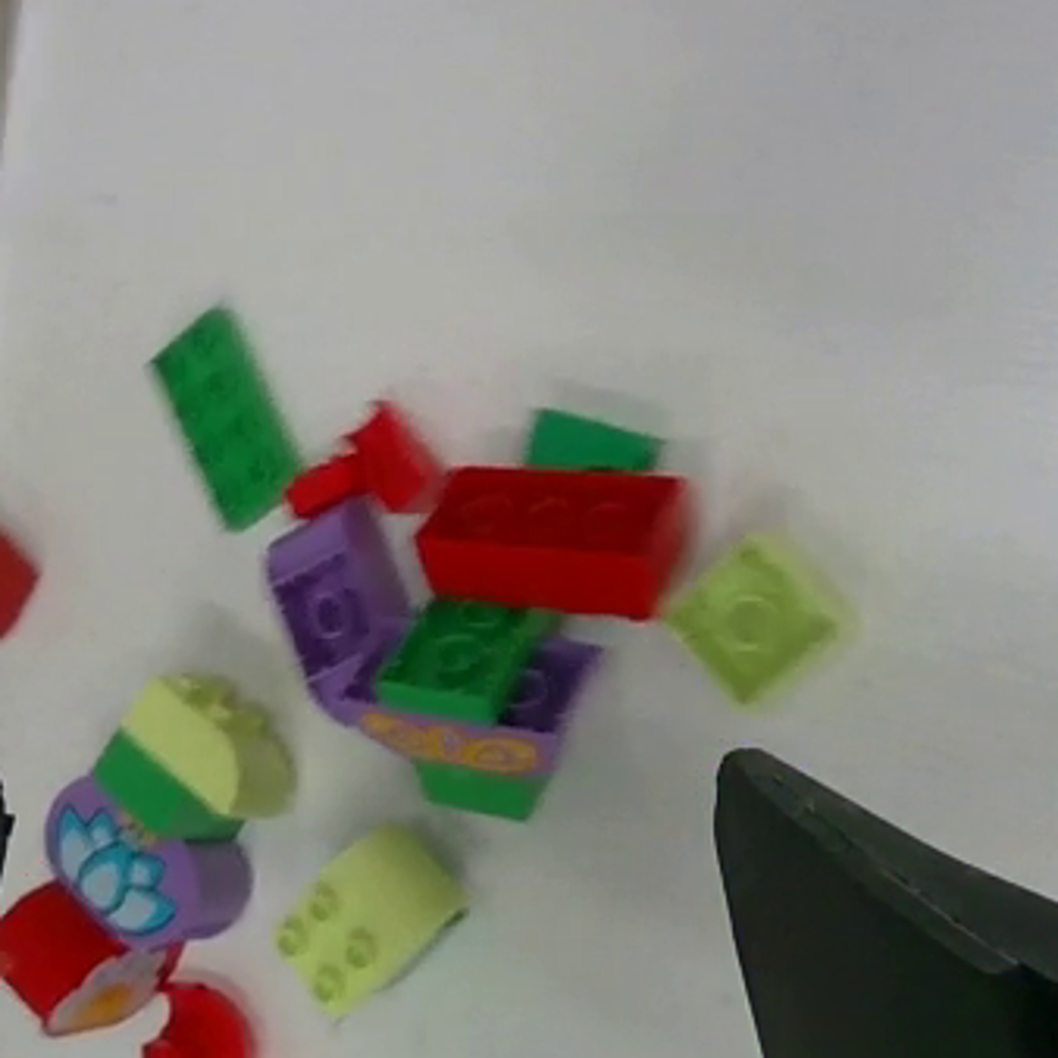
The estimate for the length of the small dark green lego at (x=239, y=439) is 6.3 cm.
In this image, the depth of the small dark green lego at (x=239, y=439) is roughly 37.9 cm.
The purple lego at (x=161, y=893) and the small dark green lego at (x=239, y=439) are 14.0 cm apart.
